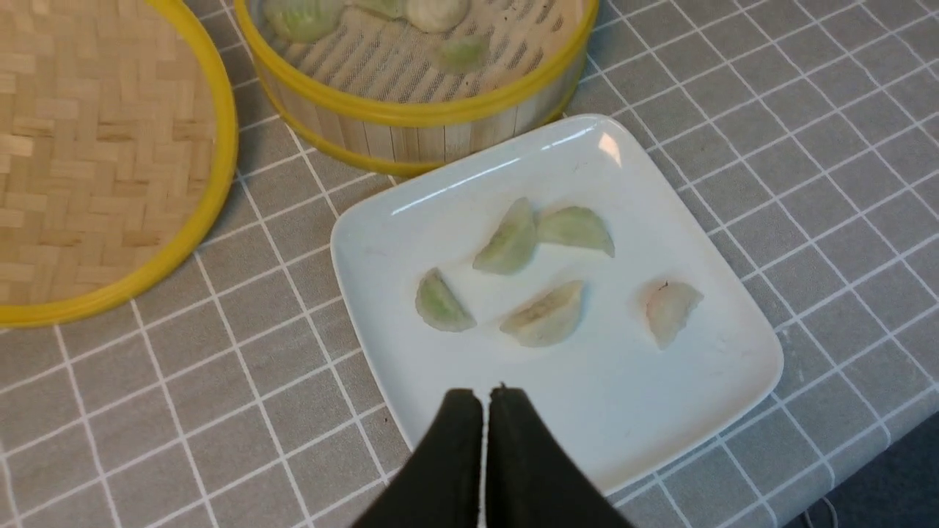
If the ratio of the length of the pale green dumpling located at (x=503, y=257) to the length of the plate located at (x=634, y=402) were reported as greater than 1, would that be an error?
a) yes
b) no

a

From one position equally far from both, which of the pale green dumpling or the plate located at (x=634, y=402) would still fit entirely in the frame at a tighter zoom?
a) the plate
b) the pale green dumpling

b

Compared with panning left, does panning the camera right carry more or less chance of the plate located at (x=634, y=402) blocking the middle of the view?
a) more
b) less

a

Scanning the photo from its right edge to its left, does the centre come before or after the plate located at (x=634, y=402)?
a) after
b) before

a

